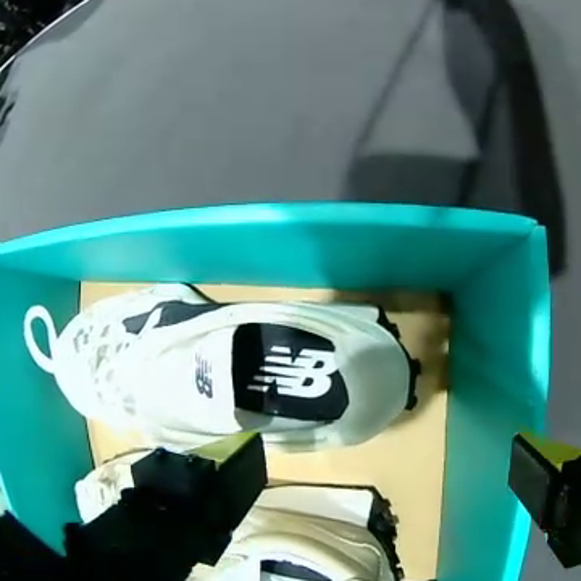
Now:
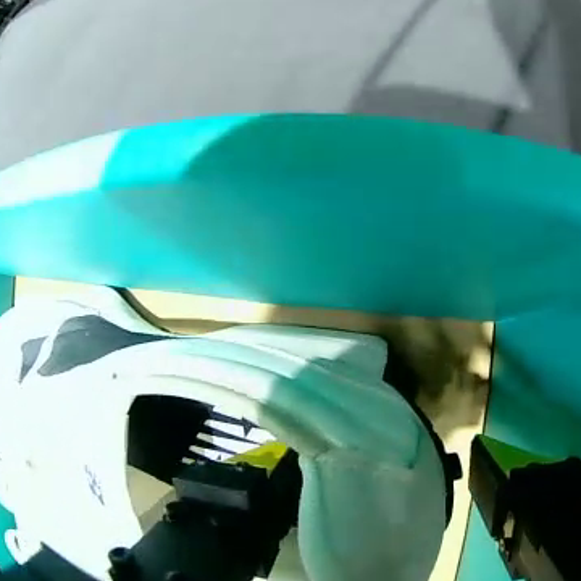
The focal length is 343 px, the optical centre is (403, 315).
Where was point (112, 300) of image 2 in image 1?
[185, 291]
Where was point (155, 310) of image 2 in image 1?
[215, 297]
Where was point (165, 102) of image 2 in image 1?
[207, 148]
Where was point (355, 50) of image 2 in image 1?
[347, 108]
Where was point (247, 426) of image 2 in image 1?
[294, 356]
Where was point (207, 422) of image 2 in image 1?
[267, 357]
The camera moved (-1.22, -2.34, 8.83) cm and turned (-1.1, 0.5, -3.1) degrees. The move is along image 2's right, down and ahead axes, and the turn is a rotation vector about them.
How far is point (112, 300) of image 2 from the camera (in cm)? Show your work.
Same point in image 1: (185, 291)
Lens distortion: too large to triangulate
Depth ≈ 13.5 cm
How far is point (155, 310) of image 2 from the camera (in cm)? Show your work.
Same point in image 1: (215, 297)
Lens distortion: too large to triangulate
Depth ≈ 14.9 cm
